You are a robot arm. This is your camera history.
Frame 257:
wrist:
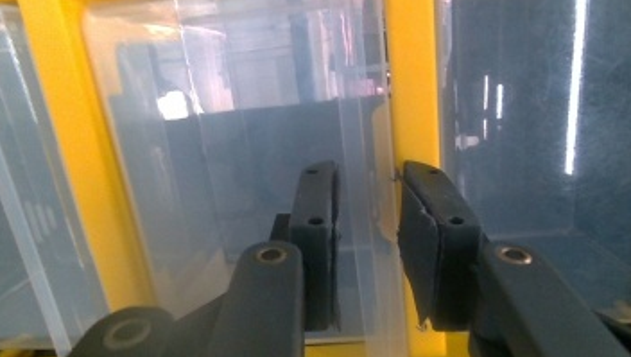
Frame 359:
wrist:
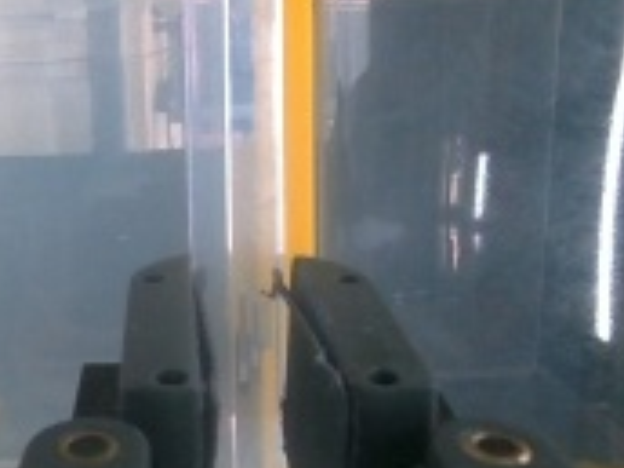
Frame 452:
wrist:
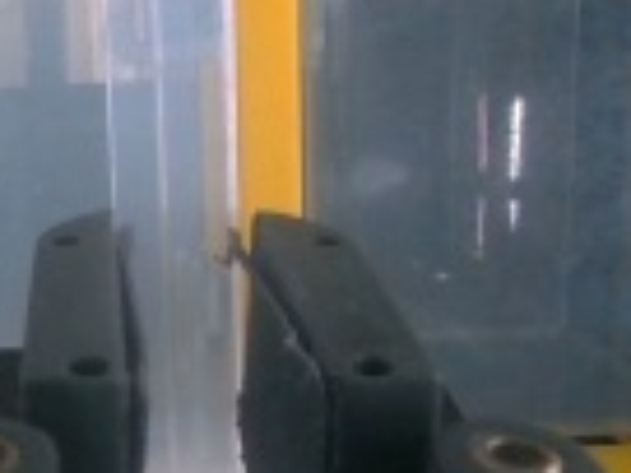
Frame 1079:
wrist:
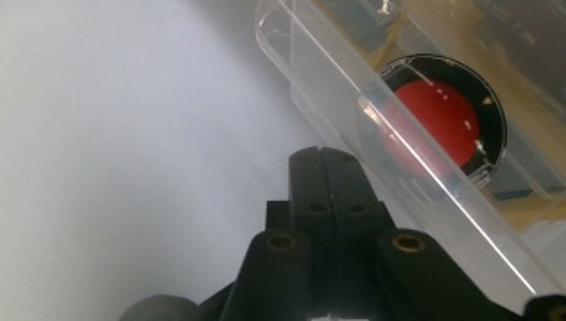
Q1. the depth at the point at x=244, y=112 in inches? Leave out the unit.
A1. 11.5

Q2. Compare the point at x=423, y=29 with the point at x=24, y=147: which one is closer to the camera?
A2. point at x=423, y=29

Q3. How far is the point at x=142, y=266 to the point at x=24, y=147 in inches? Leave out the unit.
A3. 4.9

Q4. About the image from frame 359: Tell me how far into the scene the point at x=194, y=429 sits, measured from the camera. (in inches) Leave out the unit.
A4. 3.0

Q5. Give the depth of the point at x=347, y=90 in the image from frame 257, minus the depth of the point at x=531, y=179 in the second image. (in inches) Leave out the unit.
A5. -3.7

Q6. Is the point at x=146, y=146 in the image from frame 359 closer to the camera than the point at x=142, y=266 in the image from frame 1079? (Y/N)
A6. Y

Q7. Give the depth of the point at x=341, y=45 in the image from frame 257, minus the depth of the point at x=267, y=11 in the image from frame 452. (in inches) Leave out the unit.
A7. -3.8

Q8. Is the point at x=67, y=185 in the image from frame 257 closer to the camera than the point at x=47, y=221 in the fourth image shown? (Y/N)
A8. Y

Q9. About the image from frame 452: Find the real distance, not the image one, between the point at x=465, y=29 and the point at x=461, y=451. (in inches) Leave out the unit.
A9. 5.4

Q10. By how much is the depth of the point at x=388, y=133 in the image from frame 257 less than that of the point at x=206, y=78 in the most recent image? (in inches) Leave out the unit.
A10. 8.2

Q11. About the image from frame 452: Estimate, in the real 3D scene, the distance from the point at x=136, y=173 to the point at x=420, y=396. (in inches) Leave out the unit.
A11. 1.3

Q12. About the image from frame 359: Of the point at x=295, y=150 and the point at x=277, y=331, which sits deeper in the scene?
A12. point at x=295, y=150

